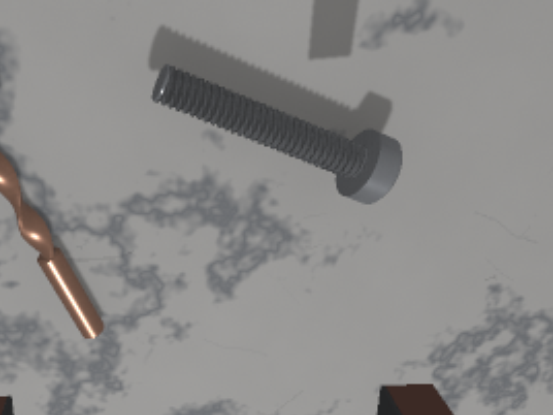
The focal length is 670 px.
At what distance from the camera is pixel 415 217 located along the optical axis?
0.254 meters

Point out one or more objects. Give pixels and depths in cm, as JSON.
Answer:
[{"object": "bolt", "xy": [254, 120], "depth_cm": 20.3}]

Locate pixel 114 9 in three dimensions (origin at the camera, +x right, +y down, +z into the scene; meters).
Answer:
(-0.048, -0.058, 0.193)

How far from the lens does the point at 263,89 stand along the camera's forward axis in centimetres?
21.7

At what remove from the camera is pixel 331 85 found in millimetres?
222

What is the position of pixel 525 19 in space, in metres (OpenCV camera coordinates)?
(0.075, -0.058, 0.229)

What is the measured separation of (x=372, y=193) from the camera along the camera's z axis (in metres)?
0.218

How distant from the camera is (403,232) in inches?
10.07

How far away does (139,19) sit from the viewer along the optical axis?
0.645 ft

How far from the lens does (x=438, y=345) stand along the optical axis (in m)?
0.287

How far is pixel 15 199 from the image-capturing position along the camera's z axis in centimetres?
20.2
